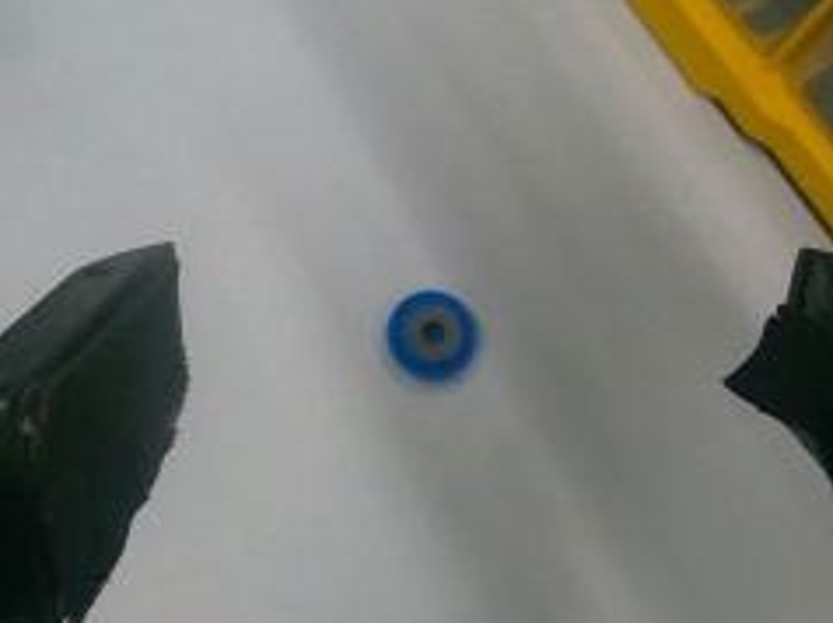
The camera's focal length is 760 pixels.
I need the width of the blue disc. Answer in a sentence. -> The breadth of the blue disc is about 2.8cm.
